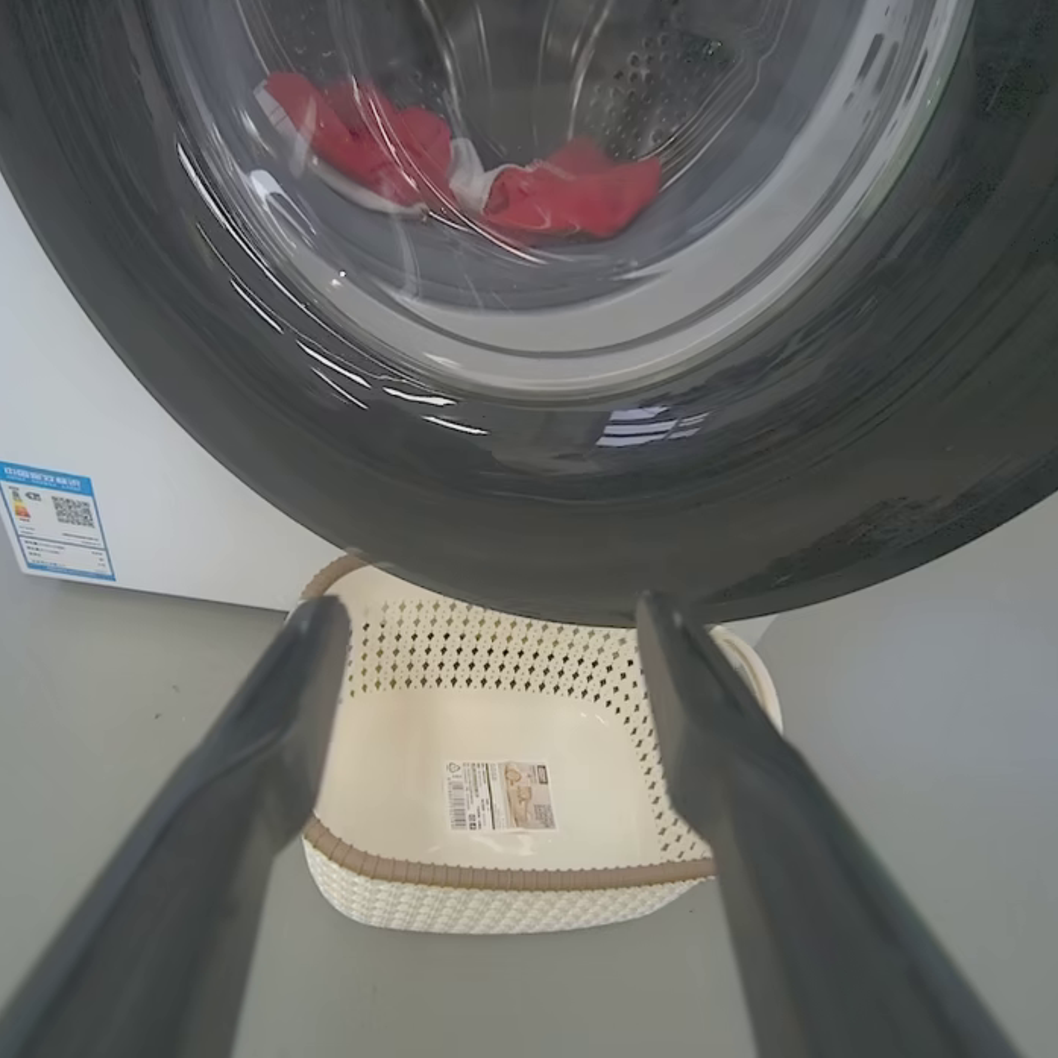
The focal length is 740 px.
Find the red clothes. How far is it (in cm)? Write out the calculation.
Pixel: (568, 193)
Opposite edges: (295, 126), (640, 209)
Span in pixels = sqrt((640 - 295)**2 + (209 - 126)**2) = 355 px
Real span ~ 19.1 cm
Distance from the camera = focal length * real span / span in pixels = 740 * 19.1 / 355 = 39.8 cm
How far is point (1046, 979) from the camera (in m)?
0.493
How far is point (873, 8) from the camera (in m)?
0.308
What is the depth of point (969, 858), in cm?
55.4
